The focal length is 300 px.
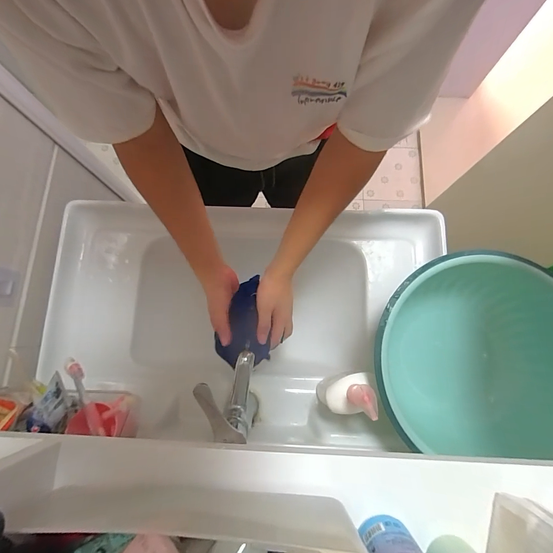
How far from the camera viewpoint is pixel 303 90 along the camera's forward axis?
32.4 centimetres

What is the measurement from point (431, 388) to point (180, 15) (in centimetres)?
63.3

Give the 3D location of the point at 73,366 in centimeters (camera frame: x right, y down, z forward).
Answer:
(-28.5, 12.7, 42.2)

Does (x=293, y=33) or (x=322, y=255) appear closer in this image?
(x=293, y=33)

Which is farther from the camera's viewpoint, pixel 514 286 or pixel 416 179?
pixel 416 179

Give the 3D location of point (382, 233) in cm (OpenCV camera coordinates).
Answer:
(22.8, -9.3, 64.7)

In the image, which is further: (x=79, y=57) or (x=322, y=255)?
(x=322, y=255)

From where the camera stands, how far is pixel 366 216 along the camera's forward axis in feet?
2.16

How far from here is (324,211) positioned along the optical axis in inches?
18.65

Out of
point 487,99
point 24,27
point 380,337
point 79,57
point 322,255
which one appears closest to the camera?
point 24,27

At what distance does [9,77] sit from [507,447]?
41.01 inches

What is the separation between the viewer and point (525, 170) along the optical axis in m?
0.75

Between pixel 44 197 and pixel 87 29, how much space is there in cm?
49.9

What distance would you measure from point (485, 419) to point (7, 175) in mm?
941

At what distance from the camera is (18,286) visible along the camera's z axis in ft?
1.86

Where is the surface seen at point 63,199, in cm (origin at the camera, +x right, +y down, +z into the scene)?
(-47.1, -17.0, 66.6)

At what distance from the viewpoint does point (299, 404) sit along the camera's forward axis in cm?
59.7

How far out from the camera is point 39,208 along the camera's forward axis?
609 millimetres

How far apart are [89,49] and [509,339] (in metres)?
0.70

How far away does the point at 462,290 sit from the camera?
0.55 m

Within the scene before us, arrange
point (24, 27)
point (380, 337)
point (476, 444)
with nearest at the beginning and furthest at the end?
point (24, 27) → point (380, 337) → point (476, 444)

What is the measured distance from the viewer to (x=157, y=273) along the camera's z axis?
0.67 meters

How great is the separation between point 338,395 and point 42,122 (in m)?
0.75
